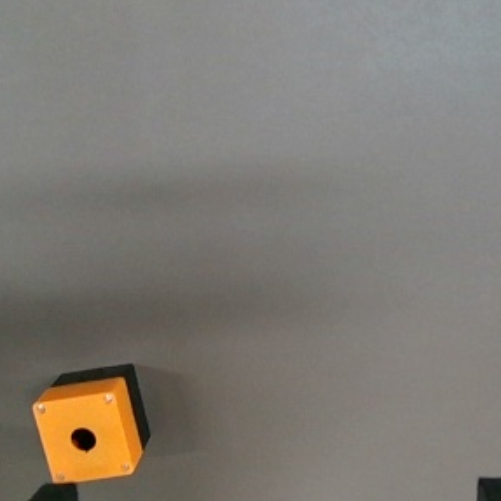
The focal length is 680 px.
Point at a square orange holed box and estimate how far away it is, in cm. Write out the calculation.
Pixel: (93, 423)
Edges: (79, 372), (105, 477)
Size in the image = √((105 − 79)² + (477 − 372)²) = 108 px
Actual size ≈ 9.7 cm
Depth = focal length × actual size / size in the image = 680 × 9.7 / 108 = 61.1 cm
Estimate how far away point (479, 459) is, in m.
0.65
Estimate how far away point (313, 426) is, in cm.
64.0
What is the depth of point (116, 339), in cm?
61.9
